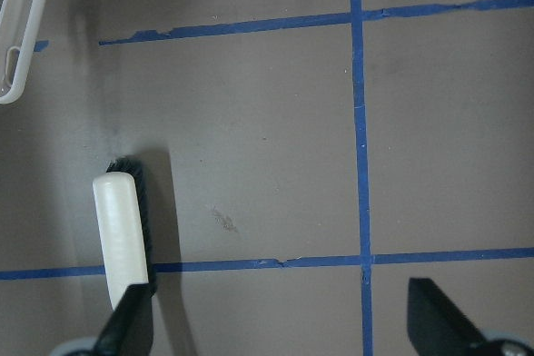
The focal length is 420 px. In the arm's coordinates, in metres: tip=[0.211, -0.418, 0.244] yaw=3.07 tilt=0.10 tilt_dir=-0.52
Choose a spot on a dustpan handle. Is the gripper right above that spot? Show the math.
Dustpan handle: at (5, 70)
Spot straight below the gripper: (281, 177)
Error right in the picture ≈ -0.224 m
Error up in the picture ≈ 0.105 m
Picture right, in the arm's axes = (cos(yaw), sin(yaw)) = (cos(3.07), sin(3.07)) = (-0.997, 0.072)
Picture up, in the arm's axes = (-sin(yaw), cos(yaw)) = (-0.072, -0.997)
Move = error right · picture right + error up · picture up = -0.224 · (-0.997, 0.072) + 0.105 · (-0.072, -0.997) = (0.216, -0.121) m
Target = tip + move = (0.211, -0.418) + (0.216, -0.121) = (0.427, -0.539) m
Distance to move = √(0.216² + (-0.121)²) = 0.248 m
Lined up (within 0.02 m)? 0.248 ≥ 0.02, so no
